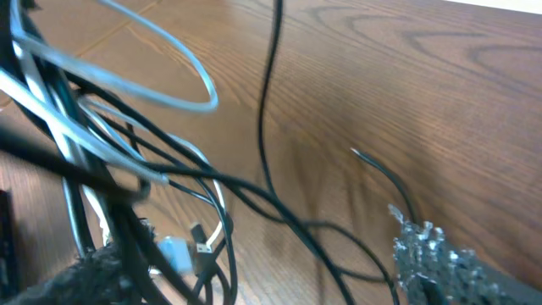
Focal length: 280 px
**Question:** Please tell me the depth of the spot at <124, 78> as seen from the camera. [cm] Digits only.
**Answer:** 60.1

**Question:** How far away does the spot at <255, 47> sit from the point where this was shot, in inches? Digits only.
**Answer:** 20.5

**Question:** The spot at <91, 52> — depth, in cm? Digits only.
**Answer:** 73.6

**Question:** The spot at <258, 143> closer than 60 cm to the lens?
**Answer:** Yes.

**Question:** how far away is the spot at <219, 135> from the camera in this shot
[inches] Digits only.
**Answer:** 16.2

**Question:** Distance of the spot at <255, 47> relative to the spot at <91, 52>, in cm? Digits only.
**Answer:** 50.6

